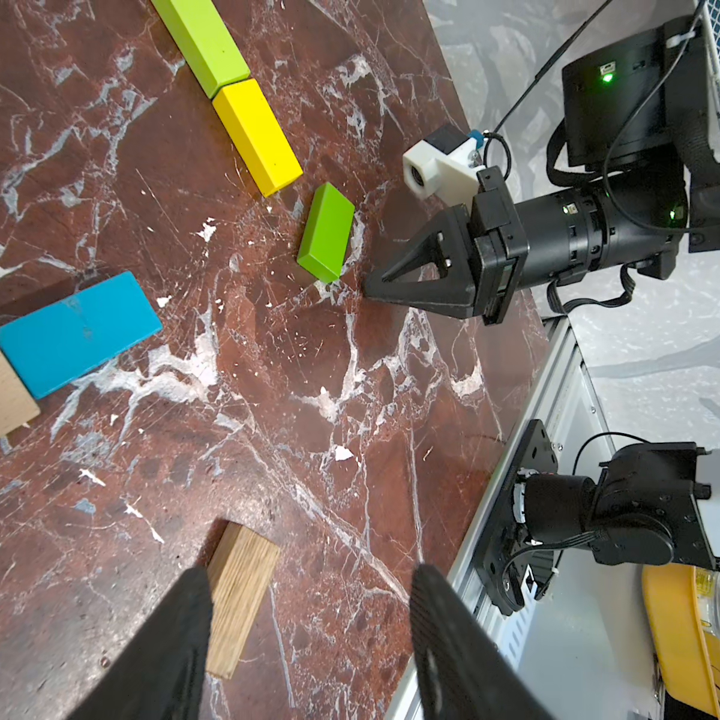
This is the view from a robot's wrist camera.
Let me know the length of the green block at x=332, y=211.
Options: 121 millimetres | 64 millimetres

64 millimetres

How far does the camera sit from the green block at x=332, y=211?
Options: 288 millimetres | 149 millimetres | 554 millimetres | 1065 millimetres

288 millimetres

